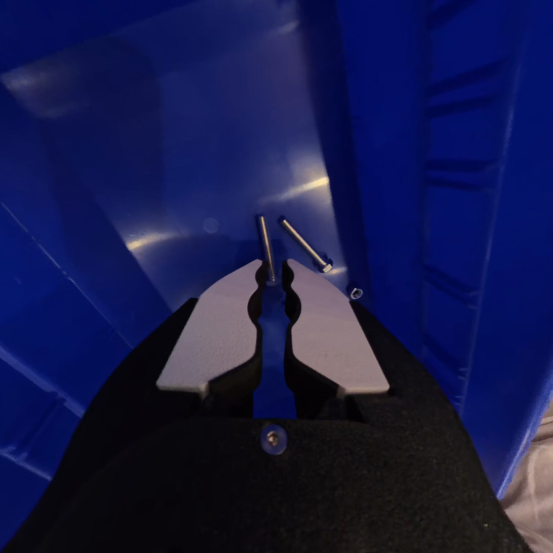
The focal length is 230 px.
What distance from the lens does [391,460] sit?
0.047 meters

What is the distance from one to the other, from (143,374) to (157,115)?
0.378ft

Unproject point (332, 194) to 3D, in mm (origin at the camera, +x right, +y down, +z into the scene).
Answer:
(33, -49, 139)

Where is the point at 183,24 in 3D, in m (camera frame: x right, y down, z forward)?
(-0.039, -0.106, 0.097)

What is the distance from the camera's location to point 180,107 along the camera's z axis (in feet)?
0.361

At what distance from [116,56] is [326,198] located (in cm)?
11.6

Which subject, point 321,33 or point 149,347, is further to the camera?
point 321,33

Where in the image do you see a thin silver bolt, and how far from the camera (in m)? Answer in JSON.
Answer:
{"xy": [266, 245], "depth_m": 0.143}

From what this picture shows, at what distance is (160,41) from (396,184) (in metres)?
0.120

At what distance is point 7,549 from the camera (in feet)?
0.126

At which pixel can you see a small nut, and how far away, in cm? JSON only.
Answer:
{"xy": [356, 293], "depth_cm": 17.4}

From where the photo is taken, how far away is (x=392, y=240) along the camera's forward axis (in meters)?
0.129

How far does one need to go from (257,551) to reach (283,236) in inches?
5.13

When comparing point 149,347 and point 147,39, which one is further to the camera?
point 147,39

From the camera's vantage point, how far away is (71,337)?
0.430 ft

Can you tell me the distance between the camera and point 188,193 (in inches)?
5.04

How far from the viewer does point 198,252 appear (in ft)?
0.473

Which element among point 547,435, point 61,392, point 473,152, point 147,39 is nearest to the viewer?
point 473,152

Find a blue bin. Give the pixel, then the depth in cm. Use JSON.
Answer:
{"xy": [191, 125], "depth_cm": 11.4}

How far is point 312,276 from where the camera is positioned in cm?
11.1
